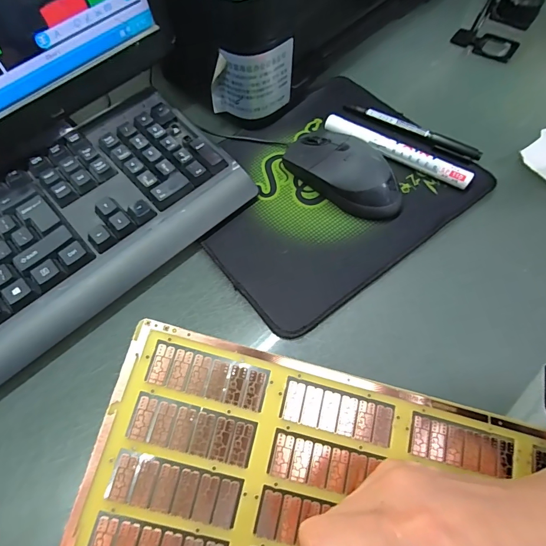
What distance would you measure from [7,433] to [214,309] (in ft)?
0.559

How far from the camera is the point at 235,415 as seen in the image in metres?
0.196

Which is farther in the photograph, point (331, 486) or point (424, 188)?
point (424, 188)

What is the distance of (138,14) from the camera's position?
0.976 feet

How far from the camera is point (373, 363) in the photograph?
0.849 feet

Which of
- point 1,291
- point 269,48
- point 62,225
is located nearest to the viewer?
point 1,291

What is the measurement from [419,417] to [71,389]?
24.3 centimetres

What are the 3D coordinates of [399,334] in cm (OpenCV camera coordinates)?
(9.5, 4.7, 27.0)

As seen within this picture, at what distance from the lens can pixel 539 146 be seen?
347 mm

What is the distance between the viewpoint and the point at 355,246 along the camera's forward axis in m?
0.303

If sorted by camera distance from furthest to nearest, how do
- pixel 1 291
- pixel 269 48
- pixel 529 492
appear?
pixel 269 48 > pixel 1 291 > pixel 529 492

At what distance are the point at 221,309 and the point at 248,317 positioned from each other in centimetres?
2.2

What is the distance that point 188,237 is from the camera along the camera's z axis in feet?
0.974

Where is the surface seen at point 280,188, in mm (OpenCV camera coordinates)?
(7, -78, 336)

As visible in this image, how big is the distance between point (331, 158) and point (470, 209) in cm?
13.1

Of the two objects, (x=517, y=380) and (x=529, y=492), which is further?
(x=517, y=380)

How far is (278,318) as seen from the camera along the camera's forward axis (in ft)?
0.885

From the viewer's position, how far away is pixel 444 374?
0.258 metres

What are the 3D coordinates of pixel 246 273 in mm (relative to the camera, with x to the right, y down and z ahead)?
(-22, 1, 289)

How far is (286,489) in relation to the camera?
0.620 feet

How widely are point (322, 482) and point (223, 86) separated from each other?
339 millimetres

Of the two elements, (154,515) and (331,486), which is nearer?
(154,515)

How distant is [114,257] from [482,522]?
27.4 centimetres
